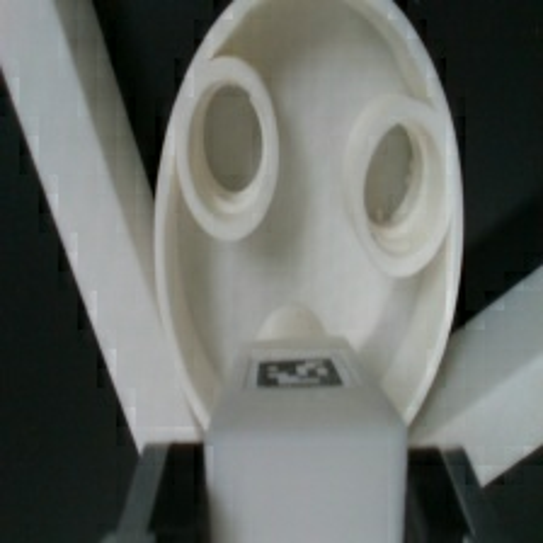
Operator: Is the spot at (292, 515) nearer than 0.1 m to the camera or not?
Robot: Yes
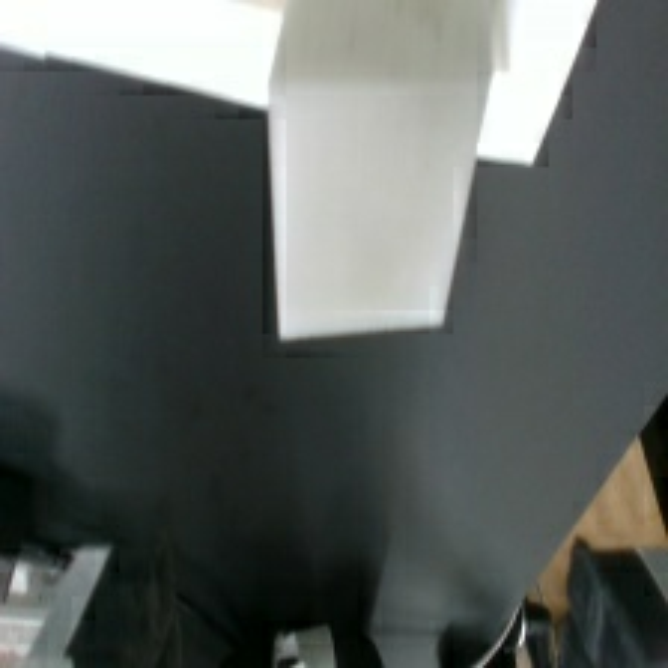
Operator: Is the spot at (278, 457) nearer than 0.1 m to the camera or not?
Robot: No
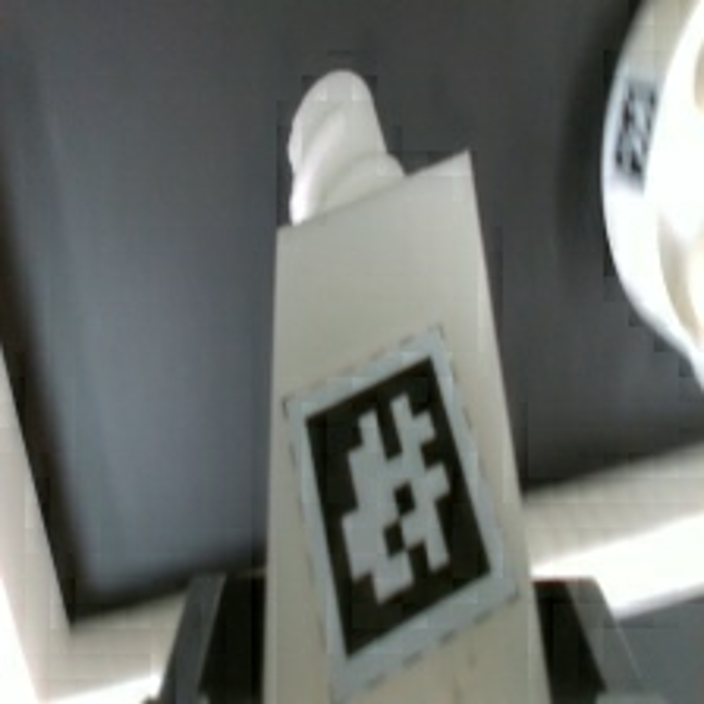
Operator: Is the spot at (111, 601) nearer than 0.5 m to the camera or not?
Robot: Yes
